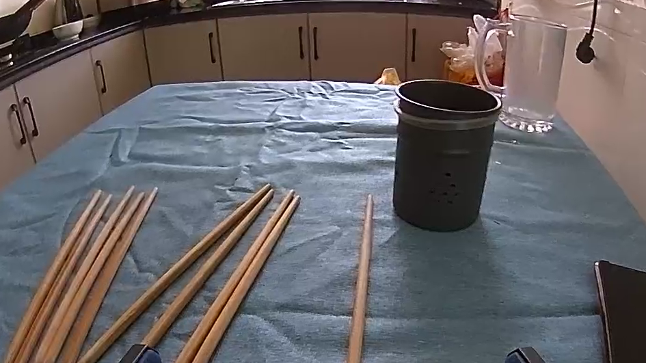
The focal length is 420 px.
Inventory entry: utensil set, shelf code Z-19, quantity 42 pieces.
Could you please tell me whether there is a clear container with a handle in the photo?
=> Yes, there is a clear container with a handle near the back right of the table.
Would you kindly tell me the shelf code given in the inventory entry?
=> The shelf code in the entry is Z-19.
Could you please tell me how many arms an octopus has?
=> An octopus has eight arms.
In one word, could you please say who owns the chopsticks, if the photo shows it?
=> Unknown
Does the dark perforated cylindrical holder at (444, 160) fit in 10 cm of space side to side?
=> yep
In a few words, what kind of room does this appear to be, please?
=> A kitchen
